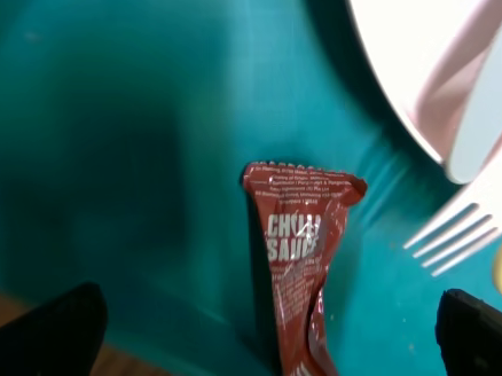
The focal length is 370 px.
| finger alignment to the big red wrapper located at x=306, y=196 | Right by 10 mm; up by 19 mm. |
| lens-to-big red wrapper located at x=306, y=196 distance | 107 mm. |
